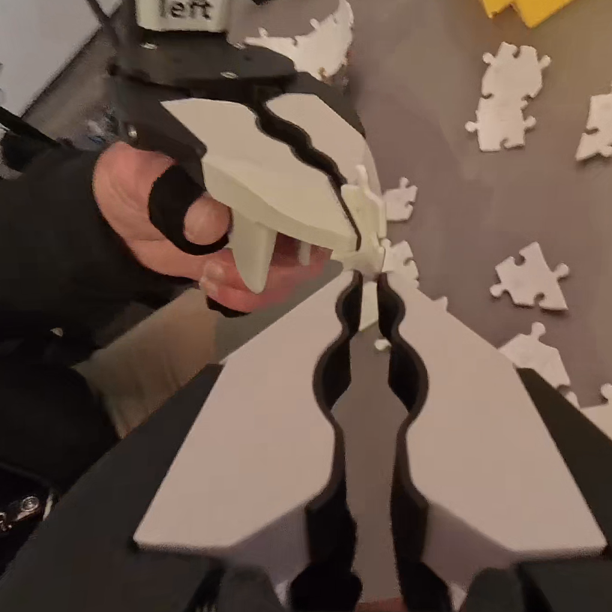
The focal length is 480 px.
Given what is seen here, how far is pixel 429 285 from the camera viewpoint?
26.2 centimetres

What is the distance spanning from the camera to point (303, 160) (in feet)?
0.577

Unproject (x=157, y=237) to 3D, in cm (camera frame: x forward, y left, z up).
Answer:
(26.4, 7.3, 3.4)

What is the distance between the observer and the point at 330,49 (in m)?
0.406

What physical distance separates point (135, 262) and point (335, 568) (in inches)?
7.94

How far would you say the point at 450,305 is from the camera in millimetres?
247

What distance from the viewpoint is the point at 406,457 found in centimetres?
7.4

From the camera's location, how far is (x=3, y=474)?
1.004 ft

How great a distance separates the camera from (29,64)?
4.638 meters

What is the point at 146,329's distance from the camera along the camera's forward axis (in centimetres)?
50.9

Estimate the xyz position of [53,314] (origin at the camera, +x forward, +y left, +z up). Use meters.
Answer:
(0.346, 0.162, -0.006)

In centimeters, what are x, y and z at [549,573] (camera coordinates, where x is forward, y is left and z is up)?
(5.6, -3.1, -3.4)

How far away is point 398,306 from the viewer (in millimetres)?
115
